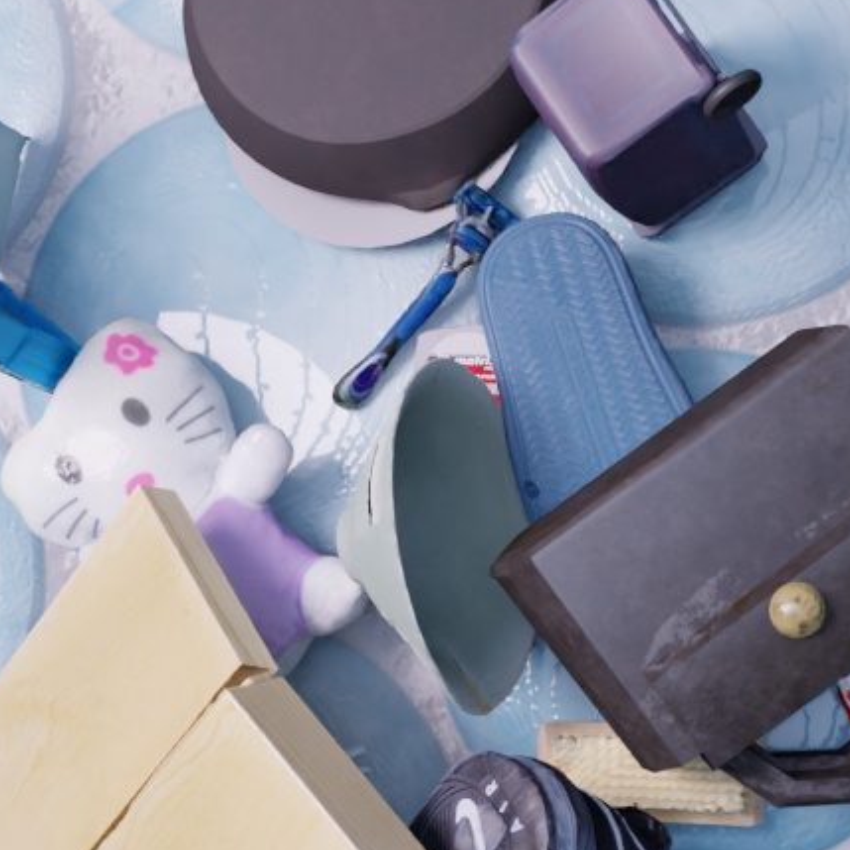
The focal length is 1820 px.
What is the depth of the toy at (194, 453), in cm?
96.6
